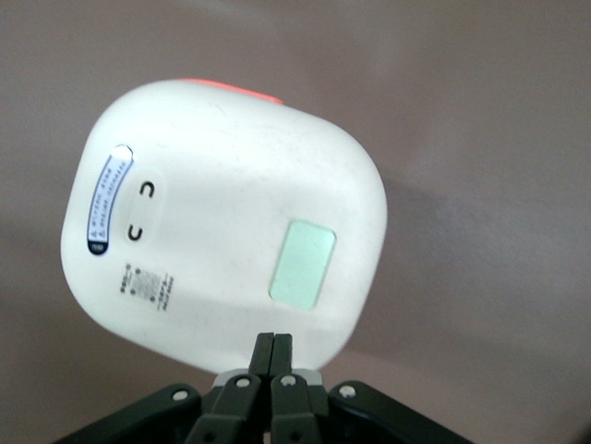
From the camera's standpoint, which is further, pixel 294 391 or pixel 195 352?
pixel 195 352

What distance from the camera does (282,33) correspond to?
1.190 ft

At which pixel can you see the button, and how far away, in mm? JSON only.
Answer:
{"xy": [303, 263], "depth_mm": 196}

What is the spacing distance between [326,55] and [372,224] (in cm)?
23.4

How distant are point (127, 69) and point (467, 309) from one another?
43.4 cm

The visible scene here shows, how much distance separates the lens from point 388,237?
1.170ft

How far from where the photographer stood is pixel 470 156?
34.7 cm

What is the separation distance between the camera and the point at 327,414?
0.091 meters

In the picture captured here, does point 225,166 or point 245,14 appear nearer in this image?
point 225,166

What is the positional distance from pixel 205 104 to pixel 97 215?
0.090 metres

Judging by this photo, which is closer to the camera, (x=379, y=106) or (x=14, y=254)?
(x=379, y=106)

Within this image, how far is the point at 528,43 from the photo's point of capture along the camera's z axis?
0.339 metres

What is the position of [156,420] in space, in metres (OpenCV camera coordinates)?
(-0.038, 0.052, 0.093)

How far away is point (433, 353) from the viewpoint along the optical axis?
0.353m

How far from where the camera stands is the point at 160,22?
376 millimetres

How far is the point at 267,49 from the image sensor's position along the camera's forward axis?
0.365 meters

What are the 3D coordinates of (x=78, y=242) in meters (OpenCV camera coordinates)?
(-0.131, 0.012, 0.209)

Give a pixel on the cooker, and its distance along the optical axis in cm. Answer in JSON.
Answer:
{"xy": [222, 222], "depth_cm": 19.8}

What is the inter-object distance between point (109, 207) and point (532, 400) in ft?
1.335
